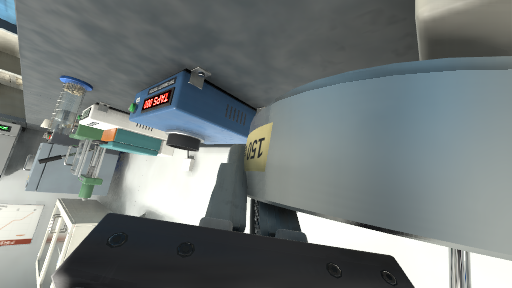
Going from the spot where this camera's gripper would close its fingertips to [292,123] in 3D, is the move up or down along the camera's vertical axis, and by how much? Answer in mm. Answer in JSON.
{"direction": "up", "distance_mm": 24}

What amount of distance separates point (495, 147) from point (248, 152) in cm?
9.3

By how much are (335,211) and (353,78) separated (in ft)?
0.17

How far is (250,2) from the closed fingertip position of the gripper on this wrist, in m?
0.19

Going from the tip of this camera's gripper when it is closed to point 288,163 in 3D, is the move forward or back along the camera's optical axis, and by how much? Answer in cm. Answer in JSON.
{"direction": "back", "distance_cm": 7.1}

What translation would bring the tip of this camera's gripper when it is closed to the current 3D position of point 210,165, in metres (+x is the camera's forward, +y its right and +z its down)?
(0.899, -0.233, 0.097)

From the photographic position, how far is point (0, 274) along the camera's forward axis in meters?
2.12

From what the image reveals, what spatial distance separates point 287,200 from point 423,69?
0.07 meters

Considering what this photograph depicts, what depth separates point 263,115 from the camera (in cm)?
10.9

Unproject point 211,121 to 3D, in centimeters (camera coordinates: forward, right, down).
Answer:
(43.2, -9.5, -4.8)

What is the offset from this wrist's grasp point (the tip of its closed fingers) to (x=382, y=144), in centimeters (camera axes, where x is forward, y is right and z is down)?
(-9.1, 4.3, -1.5)

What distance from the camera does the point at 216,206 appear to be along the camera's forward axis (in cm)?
8.5

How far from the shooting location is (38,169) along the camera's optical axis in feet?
4.65

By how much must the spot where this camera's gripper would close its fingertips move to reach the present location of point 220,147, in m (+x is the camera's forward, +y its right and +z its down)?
(0.864, -0.175, 0.003)

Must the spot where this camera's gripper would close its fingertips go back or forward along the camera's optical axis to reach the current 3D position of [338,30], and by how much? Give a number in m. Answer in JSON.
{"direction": "forward", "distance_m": 0.095}

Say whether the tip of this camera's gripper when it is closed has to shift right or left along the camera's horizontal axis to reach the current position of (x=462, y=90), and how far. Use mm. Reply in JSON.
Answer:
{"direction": "right", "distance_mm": 62}

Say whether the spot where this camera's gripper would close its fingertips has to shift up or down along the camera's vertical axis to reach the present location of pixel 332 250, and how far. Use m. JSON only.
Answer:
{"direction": "down", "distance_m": 0.020}

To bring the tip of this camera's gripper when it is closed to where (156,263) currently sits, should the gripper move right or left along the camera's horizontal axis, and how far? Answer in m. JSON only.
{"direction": "left", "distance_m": 0.020}

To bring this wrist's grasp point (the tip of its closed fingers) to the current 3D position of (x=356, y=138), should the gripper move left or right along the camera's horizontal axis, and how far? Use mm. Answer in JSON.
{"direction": "right", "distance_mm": 38}

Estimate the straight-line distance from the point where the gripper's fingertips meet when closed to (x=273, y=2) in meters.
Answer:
0.19
